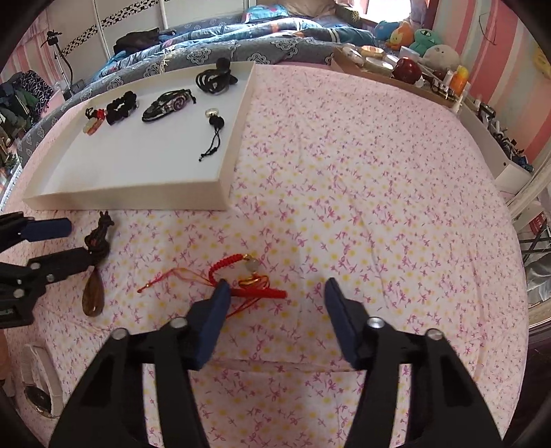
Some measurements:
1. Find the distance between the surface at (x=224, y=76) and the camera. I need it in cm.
Maybe 22.3 cm.
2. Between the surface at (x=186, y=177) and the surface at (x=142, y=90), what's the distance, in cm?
Around 25.2 cm, point to point.
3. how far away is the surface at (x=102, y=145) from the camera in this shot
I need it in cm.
20.0 cm from the camera.
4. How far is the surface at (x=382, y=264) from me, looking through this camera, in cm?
Its depth is about 13.9 cm.
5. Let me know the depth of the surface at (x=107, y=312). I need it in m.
Close to 0.114 m.
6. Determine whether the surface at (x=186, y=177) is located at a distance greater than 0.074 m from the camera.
Yes.
